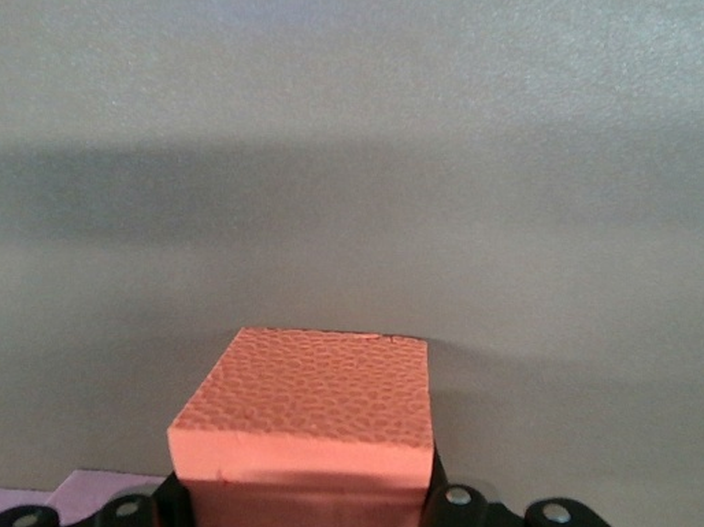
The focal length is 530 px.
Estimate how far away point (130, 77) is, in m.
0.15
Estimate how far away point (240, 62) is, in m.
0.15
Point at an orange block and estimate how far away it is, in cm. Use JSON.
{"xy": [302, 445], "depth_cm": 10.9}
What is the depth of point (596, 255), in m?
0.15
